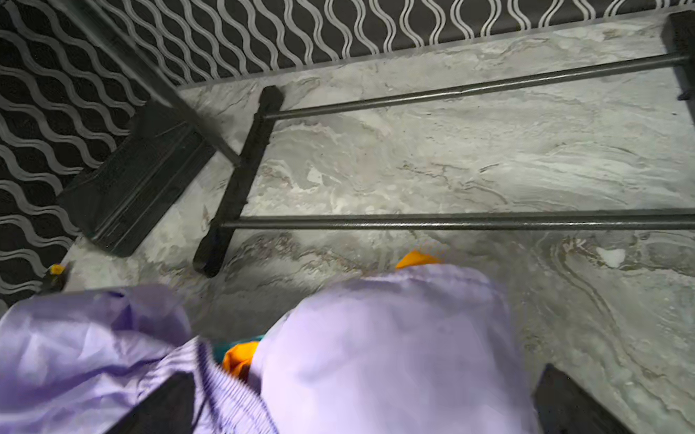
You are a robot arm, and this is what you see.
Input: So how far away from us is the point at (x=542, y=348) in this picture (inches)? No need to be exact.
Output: Close to 12 in.
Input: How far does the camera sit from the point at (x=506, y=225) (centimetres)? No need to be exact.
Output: Approximately 36 cm.
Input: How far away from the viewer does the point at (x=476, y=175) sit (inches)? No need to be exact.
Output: 16 in or so.
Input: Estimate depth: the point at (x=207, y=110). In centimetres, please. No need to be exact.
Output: The point at (x=207, y=110) sits about 73 cm away.
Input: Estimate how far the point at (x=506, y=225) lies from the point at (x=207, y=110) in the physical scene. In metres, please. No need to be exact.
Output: 0.62 m
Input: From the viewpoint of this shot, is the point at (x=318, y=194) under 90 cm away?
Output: Yep
